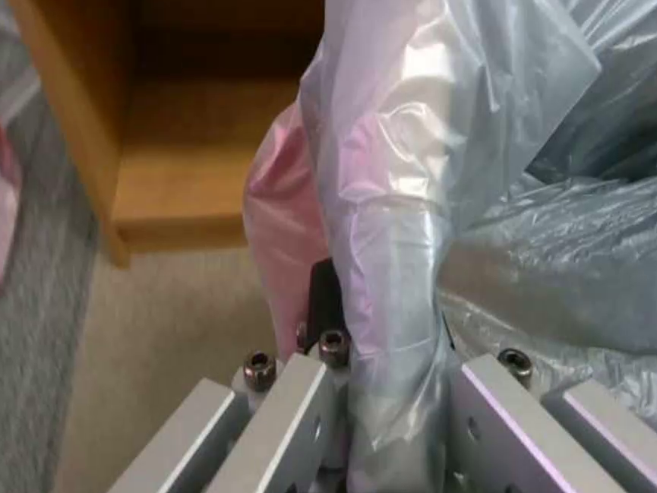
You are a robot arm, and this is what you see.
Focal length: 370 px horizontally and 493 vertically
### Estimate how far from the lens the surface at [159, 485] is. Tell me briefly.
Roughly 66 millimeters from the viewpoint.

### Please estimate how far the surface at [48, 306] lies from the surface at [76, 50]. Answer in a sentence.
That's roughly 230 millimeters.

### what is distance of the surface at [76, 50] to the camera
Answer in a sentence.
It's about 338 millimeters away.

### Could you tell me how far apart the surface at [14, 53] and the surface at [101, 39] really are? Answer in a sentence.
It's about 337 millimeters.

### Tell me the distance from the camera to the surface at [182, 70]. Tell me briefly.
Roughly 547 millimeters from the viewpoint.

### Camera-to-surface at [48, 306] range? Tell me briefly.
Looks like 433 millimeters.

